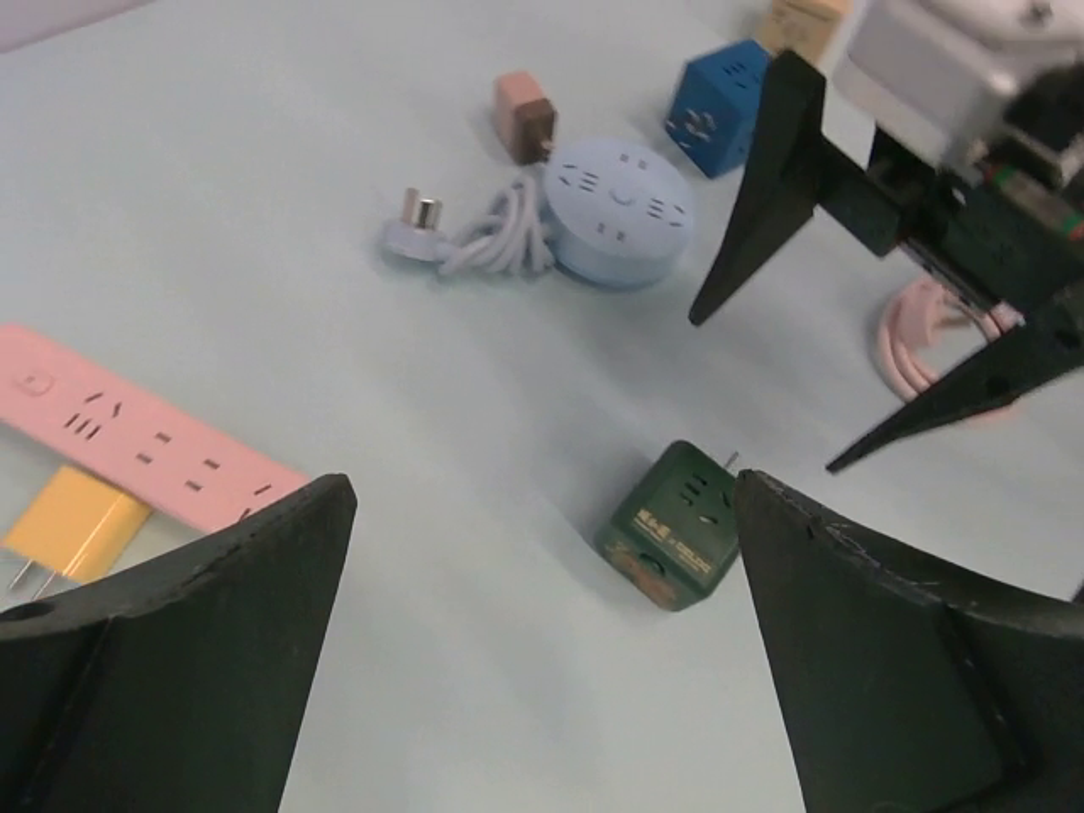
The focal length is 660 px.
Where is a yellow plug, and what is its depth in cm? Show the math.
Position in the image: (80, 524)
Opposite edges: (38, 498), (116, 558)
Span in the image = sqrt((116 - 38)^2 + (558 - 498)^2) = 98 px
Actual span ≈ 4.3 cm
Distance from the camera = focal length * actual span / span in the image = 660 * 4.3 / 98 = 29.0 cm
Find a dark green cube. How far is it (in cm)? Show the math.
Position in the image: (671, 534)
Opposite edges: (634, 488), (728, 567)
Span in the image = sqrt((728 - 634)^2 + (567 - 488)^2) = 123 px
Actual span ≈ 5.5 cm
Distance from the camera = focal length * actual span / span in the image = 660 * 5.5 / 123 = 29.5 cm
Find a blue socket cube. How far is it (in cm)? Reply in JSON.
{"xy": [717, 97], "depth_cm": 42.9}
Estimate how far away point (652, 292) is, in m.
0.418
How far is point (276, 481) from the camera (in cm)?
31.4
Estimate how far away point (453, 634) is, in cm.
31.8
